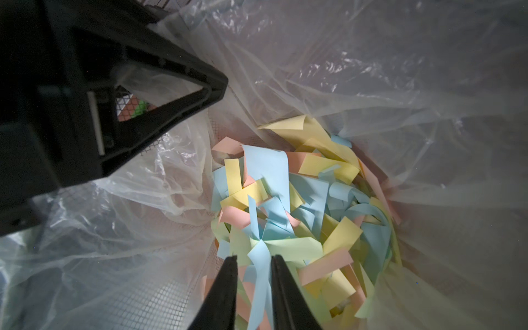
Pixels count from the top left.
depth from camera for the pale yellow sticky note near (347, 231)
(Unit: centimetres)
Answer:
14.2 cm
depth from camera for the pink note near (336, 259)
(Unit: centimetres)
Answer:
13.7 cm
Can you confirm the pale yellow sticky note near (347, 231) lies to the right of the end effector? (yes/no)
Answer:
yes
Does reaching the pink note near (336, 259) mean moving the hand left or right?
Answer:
right
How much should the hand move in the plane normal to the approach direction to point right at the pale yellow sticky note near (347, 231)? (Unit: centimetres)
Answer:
right: 7.0 cm, down: 2.0 cm
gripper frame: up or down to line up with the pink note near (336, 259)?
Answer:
down
